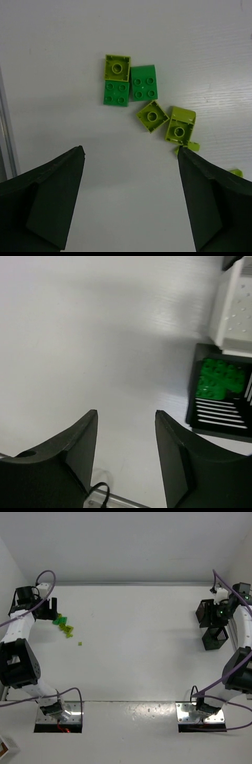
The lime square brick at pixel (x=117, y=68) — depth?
267mm
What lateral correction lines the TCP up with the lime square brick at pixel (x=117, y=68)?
left 21mm
